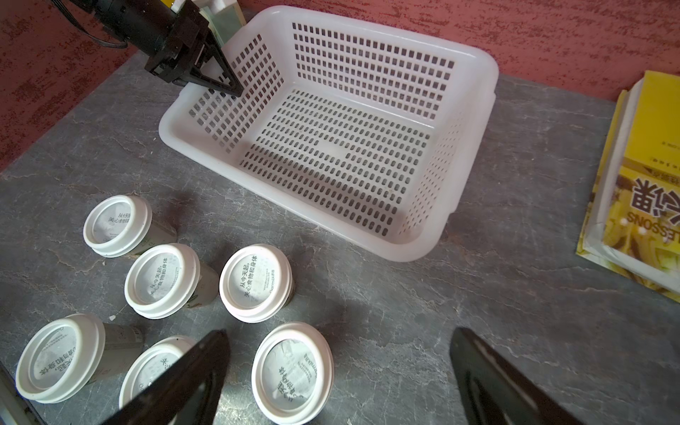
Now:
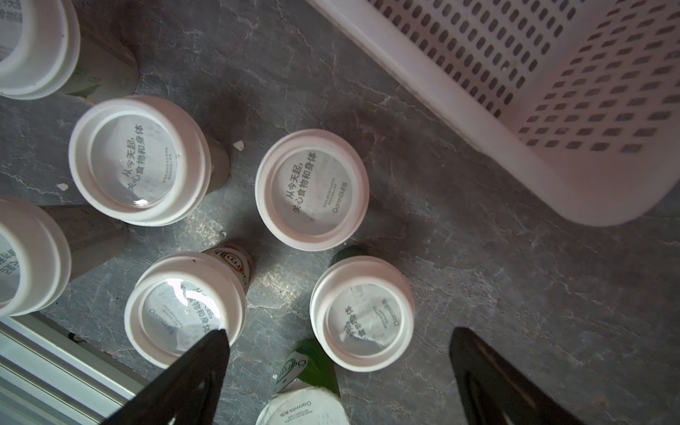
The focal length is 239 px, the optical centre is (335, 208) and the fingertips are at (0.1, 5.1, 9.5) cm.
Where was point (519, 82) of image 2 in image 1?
[398, 200]
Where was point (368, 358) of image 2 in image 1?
[295, 411]
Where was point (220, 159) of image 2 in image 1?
[212, 279]
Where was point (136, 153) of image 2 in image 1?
[160, 274]
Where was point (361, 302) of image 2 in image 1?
[291, 362]
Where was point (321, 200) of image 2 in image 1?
[262, 286]
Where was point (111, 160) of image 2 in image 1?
[146, 280]
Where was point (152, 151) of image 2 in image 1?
[169, 271]
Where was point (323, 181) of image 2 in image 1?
[262, 272]
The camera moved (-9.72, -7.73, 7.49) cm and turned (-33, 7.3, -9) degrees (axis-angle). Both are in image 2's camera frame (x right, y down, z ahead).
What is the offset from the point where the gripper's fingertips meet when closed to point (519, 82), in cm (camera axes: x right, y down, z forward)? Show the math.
Same point in image 1: (398, 200)
Lens distortion: small
Corrected for the turn = (398, 200) rotated by (33, -7.3, 9) degrees = (388, 55)
Shift in x = 388 - 519 = -131 px
Pixels from centre = 388 - 335 = 53 px
Depth = (focal length · move right - pixels from centre · move ahead) / shift = (239 · (-9.72) - 53 · 7.49) / (-131) = (-2323.08 - 396.97) / (-131) = -2720.05 / (-131) = 20.8 cm
Right of the camera ≈ 16.1 cm
Down from the camera ≈ -10.2 cm
From the fingertips = (right, down, depth) - fingertips = (16.1, -10.2, 20.8) - (0.1, 5.1, 9.5) = (16.0, -15.3, 11.3) cm
Is that point where the fingertips would close? no
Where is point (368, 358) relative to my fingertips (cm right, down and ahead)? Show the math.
Same point in image 1: (295, 411)
Lens distortion: small
Corrected for the turn = (295, 411) rotated by (33, -7.3, 9) degrees = (260, 233)
Shift in y = 233 - 358 = -125 px
Pixels from centre = 233 - 208 = 25 px
Depth = (focal length · move down - pixels from centre · move ahead) / shift = (239 · (-7.73) - 25 · 7.49) / (-125) = (-1847.47 - 187.25) / (-125) = -2034.72 / (-125) = 16.3 cm
Right of the camera ≈ 2.2 cm
Down from the camera ≈ 9.6 cm
From the fingertips = (right, down, depth) - fingertips = (2.2, 9.6, 16.3) - (0.1, 5.1, 9.5) = (2.1, 4.5, 6.8) cm
Is that point where the fingertips would close? no
